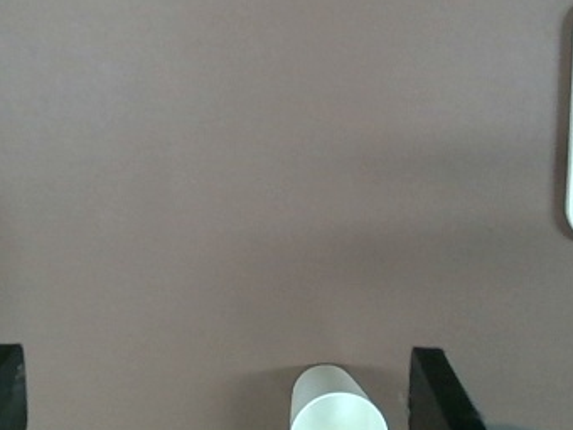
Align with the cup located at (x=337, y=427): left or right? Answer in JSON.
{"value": "right"}
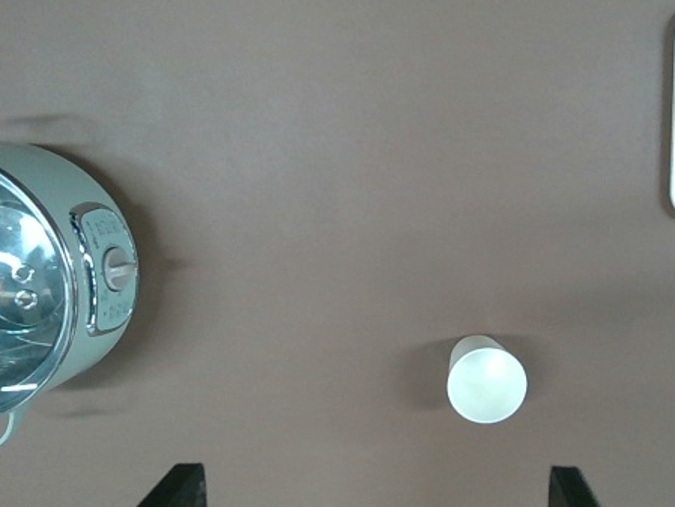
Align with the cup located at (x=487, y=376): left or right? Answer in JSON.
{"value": "right"}
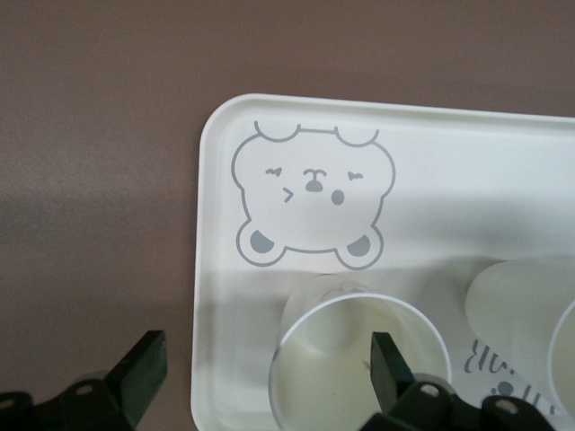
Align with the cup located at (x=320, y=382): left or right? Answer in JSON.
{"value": "right"}
